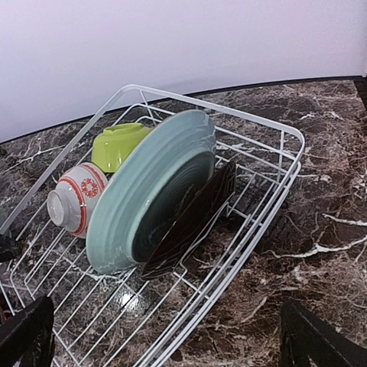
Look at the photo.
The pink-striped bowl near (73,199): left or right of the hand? left
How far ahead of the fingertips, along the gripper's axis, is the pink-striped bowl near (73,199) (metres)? 0.221 metres
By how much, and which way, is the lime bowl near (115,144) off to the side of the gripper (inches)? left 2.7 inches
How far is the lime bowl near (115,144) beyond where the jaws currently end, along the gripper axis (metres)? 0.275 metres
